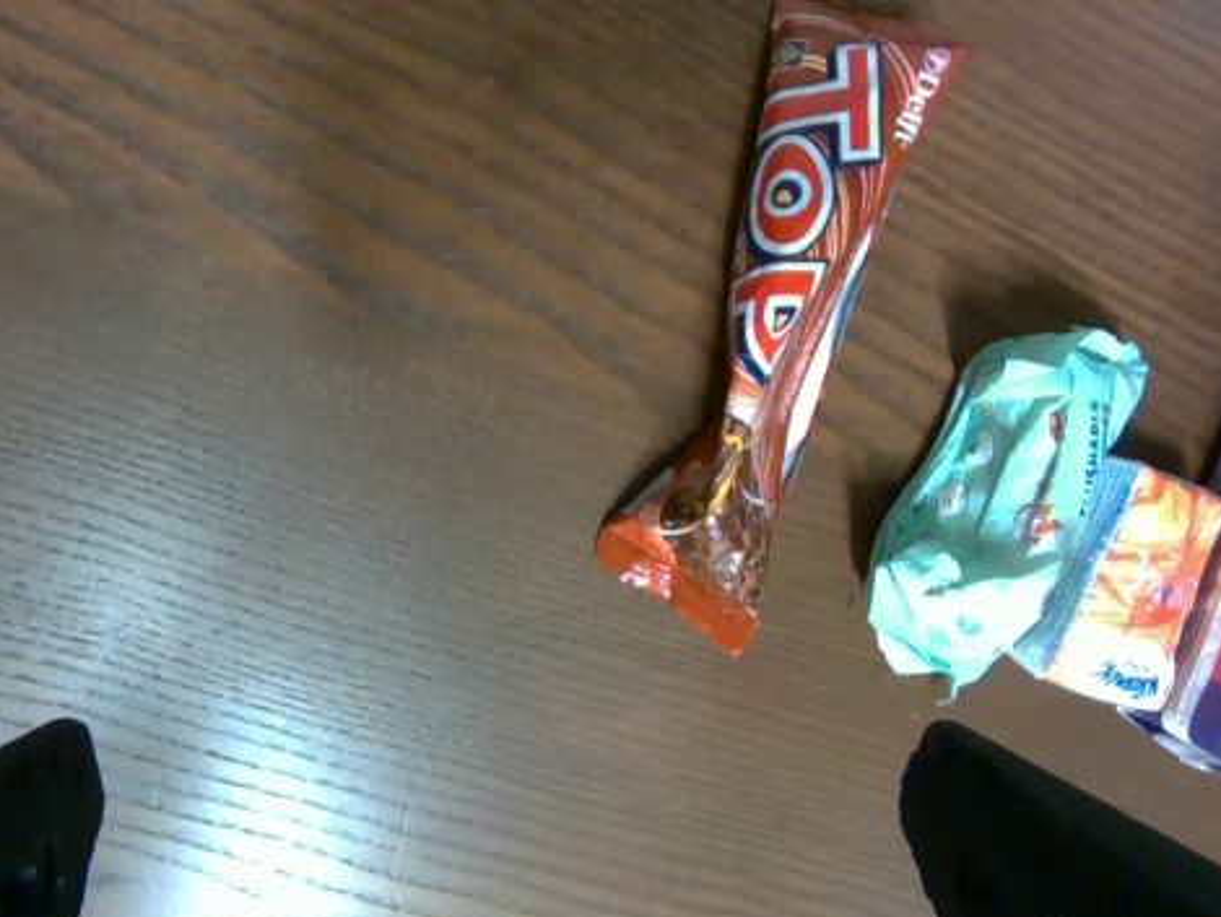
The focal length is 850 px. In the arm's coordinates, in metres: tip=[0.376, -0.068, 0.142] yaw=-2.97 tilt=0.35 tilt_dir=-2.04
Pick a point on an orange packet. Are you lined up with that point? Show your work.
Orange packet: at (861, 68)
Spot straight below the gripper: (382, 494)
Error right in the image ~ 0.120 m
Error up in the image ~ 0.115 m
Image right, in the arm's axes = (cos(yaw), sin(yaw)) = (cos(-2.97), sin(-2.97)) = (-0.985, -0.171)
Image up, in the arm's axes = (-sin(yaw), cos(yaw)) = (0.171, -0.985)
Move = error right * image right + error up * image up = 0.120 * (-0.985, -0.171) + 0.115 * (0.171, -0.985) = (-0.099, -0.134) m
Goal = tip + move = (0.376, -0.068) + (-0.099, -0.134) = (0.277, -0.202) m
Distance to move = sqrt((-0.099)**2 + (-0.134)**2) = 0.167 m
Lined up (within 0.02 m)? 0.167 >= 0.02, so no
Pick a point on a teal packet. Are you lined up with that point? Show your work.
Teal packet: at (975, 541)
Spot straight below the gripper: (382, 494)
Error right in the image ~ 0.166 m
Error up in the image ~ -0.010 m
Image right, in the arm's axes = (cos(yaw), sin(yaw)) = (cos(-2.97), sin(-2.97)) = (-0.985, -0.171)
Image up, in the arm's axes = (-sin(yaw), cos(yaw)) = (0.171, -0.985)
Move = error right * image right + error up * image up = 0.166 * (-0.985, -0.171) + (-0.010) * (0.171, -0.985) = (-0.165, -0.019) m
Goal = tip + move = (0.376, -0.068) + (-0.165, -0.019) = (0.211, -0.087) m
Distance to move = sqrt((-0.165)**2 + (-0.019)**2) = 0.166 m
Lined up (within 0.02 m)? 0.166 >= 0.02, so no
